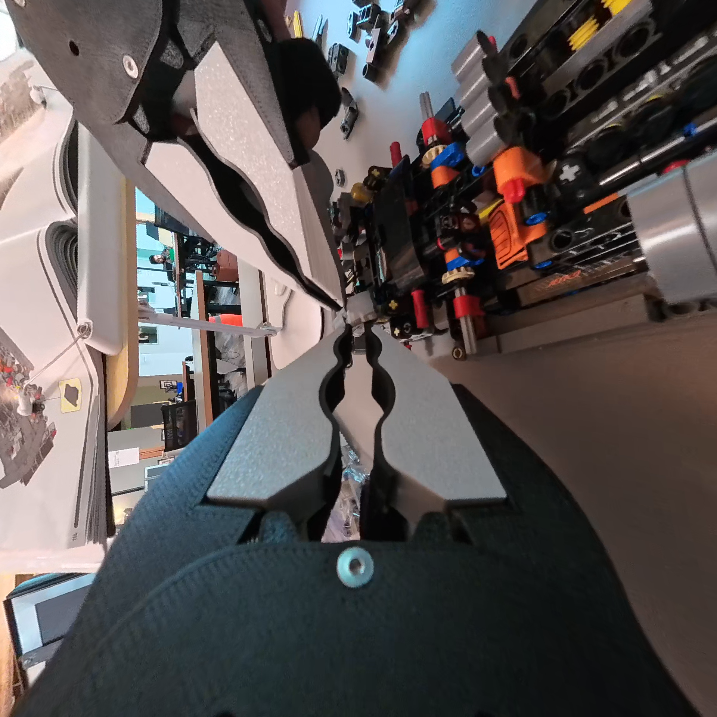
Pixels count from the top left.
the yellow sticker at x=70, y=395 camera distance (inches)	9
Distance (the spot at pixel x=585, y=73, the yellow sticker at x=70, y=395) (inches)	13
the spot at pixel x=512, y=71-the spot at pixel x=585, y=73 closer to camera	spot at pixel x=585, y=73
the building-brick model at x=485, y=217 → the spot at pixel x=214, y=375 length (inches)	80
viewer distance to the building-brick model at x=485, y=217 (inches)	4
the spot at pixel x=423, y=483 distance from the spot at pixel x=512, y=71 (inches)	5
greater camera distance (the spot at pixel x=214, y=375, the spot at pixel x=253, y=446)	spot at pixel x=214, y=375
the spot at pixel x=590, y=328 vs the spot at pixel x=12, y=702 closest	spot at pixel x=590, y=328
